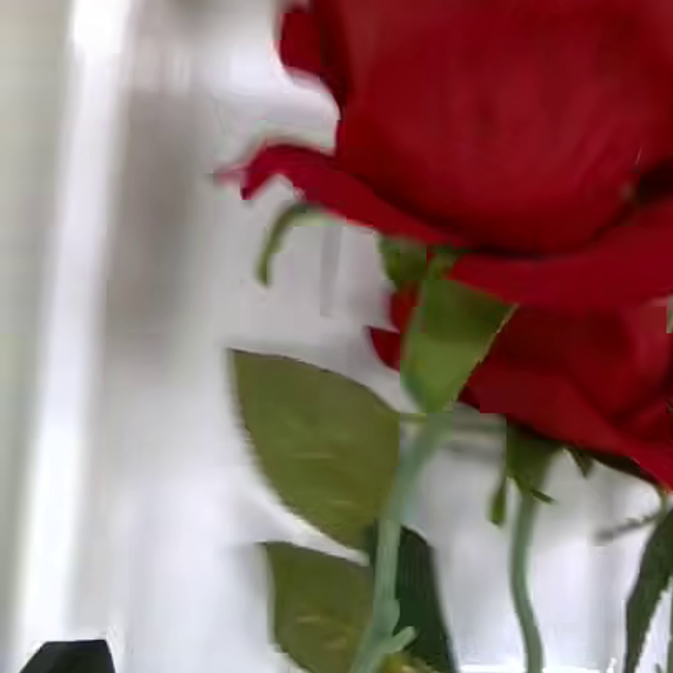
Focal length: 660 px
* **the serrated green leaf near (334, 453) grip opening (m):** 0.047
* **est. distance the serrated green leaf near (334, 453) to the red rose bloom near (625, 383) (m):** 0.082
